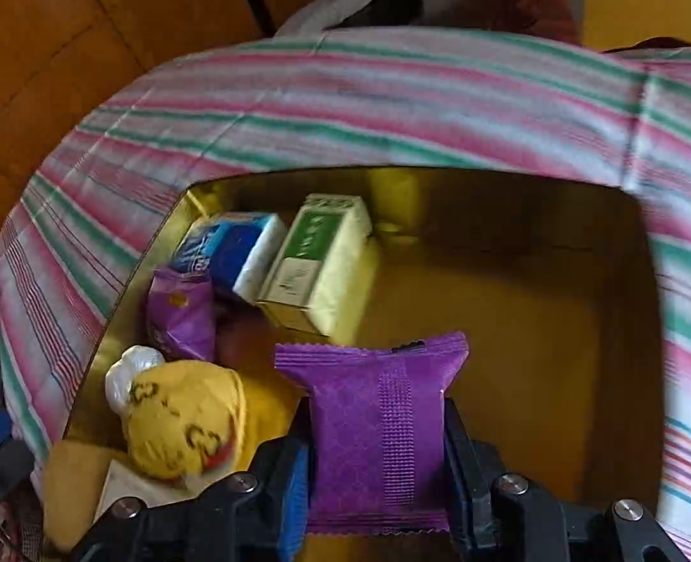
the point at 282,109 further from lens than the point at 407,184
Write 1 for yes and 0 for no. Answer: 1
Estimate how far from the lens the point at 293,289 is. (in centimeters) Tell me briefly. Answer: Roughly 19.0 cm from the viewpoint.
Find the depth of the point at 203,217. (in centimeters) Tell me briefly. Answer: 26.0 cm.
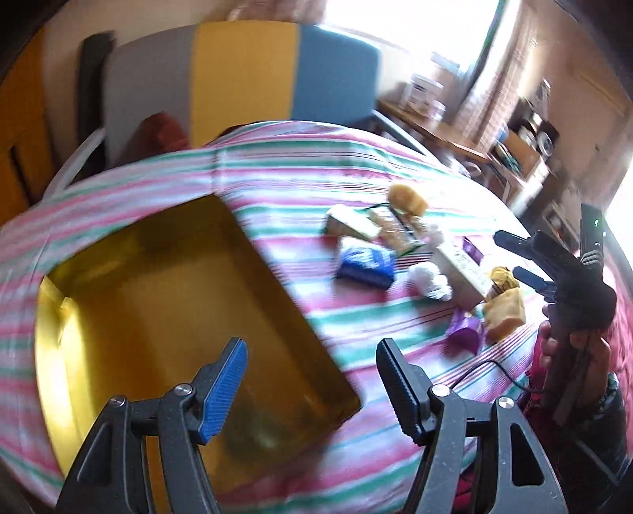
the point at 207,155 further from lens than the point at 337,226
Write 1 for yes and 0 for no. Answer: 1
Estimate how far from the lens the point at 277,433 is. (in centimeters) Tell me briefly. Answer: Roughly 18.5 cm from the viewpoint.
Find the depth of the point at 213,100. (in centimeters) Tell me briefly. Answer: 66.7 cm.
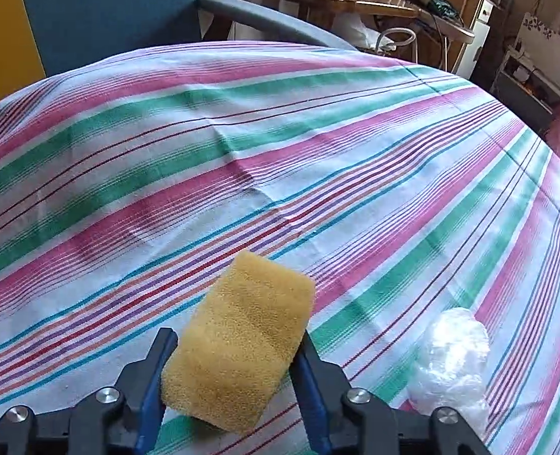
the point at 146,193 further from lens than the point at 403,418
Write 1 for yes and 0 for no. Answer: 1
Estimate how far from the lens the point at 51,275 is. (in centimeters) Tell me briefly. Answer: Roughly 14.2 cm from the viewpoint.
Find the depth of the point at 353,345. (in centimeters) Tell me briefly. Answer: 15.6 cm.
